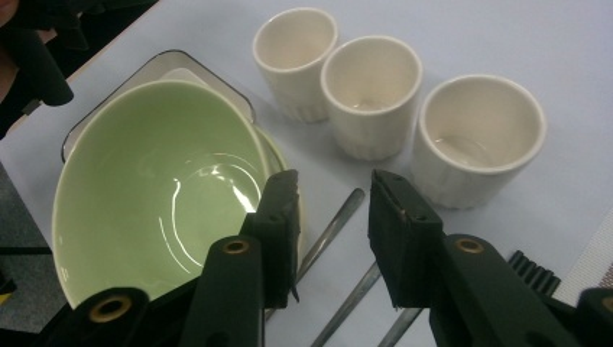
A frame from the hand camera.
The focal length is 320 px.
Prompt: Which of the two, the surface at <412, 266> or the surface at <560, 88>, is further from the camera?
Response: The surface at <560, 88>.

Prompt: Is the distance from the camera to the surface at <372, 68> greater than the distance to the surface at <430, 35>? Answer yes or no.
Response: No.

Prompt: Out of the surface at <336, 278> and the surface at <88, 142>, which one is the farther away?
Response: The surface at <336, 278>.

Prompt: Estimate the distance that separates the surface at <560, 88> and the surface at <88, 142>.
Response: Roughly 322 millimetres.

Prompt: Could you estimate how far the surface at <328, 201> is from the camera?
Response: Roughly 240 millimetres.

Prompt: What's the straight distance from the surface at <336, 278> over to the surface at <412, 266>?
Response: Roughly 151 millimetres.

